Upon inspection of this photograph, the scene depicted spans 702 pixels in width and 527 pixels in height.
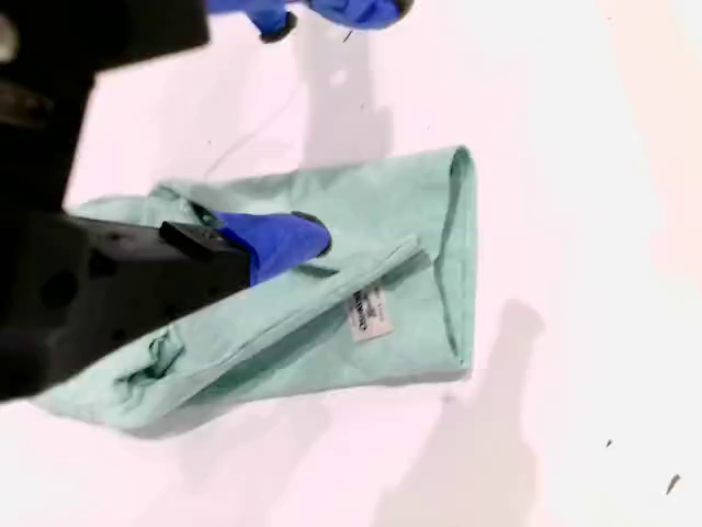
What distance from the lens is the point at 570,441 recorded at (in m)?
0.135

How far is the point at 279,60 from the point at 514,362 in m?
0.200

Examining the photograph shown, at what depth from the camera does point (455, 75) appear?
0.174 m

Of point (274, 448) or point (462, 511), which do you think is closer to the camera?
point (462, 511)

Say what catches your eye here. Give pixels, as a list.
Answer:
- small white label (368, 314)
- t-shirt (330, 286)

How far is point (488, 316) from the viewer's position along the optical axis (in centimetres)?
15.4

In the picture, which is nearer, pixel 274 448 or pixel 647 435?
pixel 647 435

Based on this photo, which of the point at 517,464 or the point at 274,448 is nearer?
the point at 517,464

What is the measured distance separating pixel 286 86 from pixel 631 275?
0.619 ft

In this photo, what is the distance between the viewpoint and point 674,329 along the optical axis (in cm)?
12.4

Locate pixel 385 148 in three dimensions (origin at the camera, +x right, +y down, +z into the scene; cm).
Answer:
(1.4, -5.3, 19.0)

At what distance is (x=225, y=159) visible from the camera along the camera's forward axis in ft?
0.857

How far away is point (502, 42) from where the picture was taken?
0.164 meters

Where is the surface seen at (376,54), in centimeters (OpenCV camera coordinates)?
(1.0, -9.9, 19.9)

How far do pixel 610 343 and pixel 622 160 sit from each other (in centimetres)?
5.8

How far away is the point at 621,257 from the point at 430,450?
0.311 ft

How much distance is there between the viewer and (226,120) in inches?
10.40

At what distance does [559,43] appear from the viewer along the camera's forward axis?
0.153 meters
